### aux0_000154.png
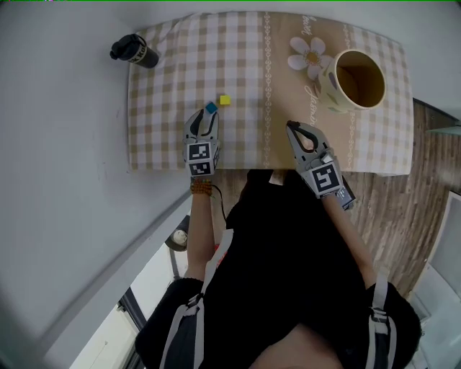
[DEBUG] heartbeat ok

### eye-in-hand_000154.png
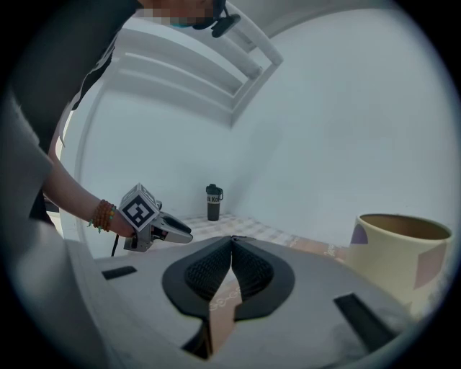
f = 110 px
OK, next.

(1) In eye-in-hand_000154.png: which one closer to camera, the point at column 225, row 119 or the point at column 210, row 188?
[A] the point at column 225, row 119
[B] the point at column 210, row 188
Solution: B
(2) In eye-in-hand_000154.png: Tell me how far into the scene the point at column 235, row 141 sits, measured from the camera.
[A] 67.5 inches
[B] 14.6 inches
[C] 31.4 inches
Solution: C
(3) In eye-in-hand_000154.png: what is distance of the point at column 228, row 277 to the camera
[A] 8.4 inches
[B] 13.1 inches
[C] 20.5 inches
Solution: A
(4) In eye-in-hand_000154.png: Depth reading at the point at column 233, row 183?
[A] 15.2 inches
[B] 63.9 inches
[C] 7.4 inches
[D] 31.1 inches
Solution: D
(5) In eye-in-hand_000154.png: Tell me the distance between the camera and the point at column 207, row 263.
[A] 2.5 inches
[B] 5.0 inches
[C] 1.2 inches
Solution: A
